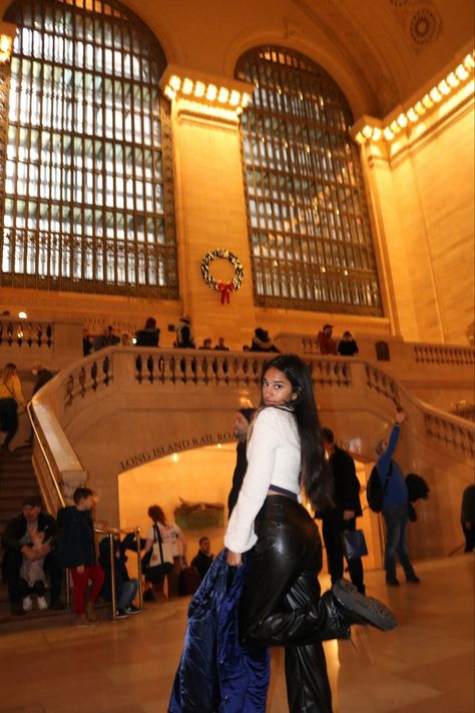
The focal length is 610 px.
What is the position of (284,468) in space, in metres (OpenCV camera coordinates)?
(0.19, 0.46, 2.50)

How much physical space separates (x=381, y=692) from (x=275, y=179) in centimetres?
1894

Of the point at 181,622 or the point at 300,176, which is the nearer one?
the point at 181,622

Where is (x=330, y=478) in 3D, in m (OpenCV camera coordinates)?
(0.39, 0.52, 2.60)

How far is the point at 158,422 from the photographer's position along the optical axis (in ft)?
33.9

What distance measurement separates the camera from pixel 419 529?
11039 mm

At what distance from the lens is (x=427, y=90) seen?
20.6m

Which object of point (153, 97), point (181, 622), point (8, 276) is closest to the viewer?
point (181, 622)

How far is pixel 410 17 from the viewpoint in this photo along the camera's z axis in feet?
69.6

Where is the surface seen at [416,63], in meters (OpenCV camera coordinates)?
(6.20, -10.14, 21.28)

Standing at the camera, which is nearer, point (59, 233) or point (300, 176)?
point (59, 233)

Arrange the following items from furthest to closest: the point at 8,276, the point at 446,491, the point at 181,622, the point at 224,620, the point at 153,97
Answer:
1. the point at 153,97
2. the point at 8,276
3. the point at 446,491
4. the point at 181,622
5. the point at 224,620

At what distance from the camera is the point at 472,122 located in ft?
62.8

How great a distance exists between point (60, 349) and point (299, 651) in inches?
382

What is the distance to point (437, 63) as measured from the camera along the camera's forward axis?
67.3 feet

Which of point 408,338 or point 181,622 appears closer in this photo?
point 181,622

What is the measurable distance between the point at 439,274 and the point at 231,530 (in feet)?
62.5

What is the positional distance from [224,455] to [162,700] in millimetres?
11274

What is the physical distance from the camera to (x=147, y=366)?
10.6 meters

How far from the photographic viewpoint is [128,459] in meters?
9.95

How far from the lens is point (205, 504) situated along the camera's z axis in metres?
13.8

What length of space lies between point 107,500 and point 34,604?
3.53 m

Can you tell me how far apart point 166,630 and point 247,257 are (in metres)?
14.5
